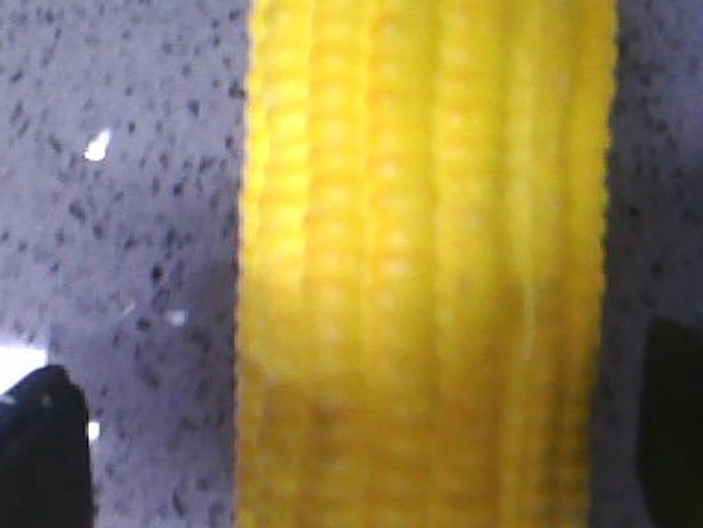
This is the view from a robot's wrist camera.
Counting only the direction the gripper points, the corn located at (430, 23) is ahead of the jaw tips by 0.4in.
The in-plane displacement between the gripper axis and the corn amounts to 0.2in to the right and 2.0in up.
